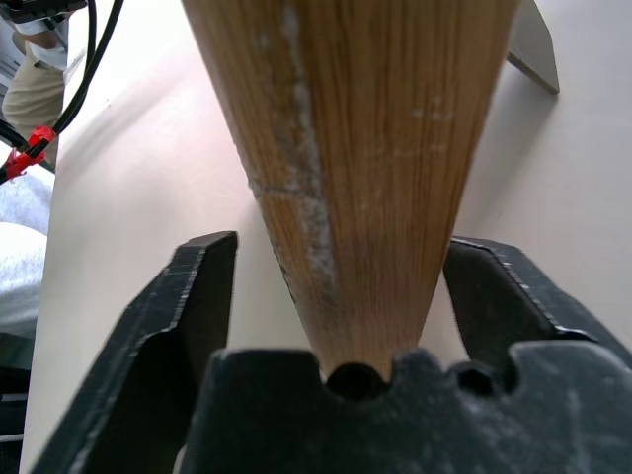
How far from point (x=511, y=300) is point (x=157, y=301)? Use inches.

2.4

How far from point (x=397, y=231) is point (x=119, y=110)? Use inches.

13.1

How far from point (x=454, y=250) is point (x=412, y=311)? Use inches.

0.7

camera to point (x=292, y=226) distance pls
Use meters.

0.065

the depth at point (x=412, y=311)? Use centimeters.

8.4

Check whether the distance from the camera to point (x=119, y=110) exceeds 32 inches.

No.

